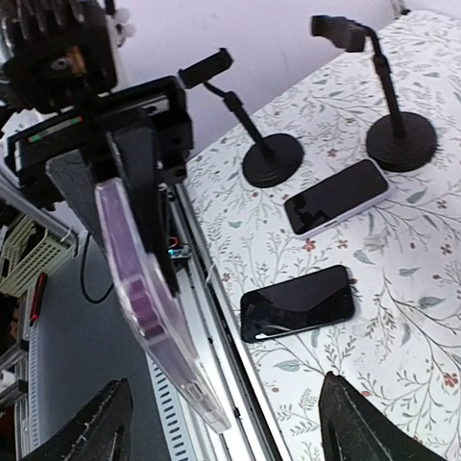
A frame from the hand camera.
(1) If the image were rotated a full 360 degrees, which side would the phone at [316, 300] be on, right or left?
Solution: right
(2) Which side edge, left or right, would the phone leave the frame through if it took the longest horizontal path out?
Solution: left
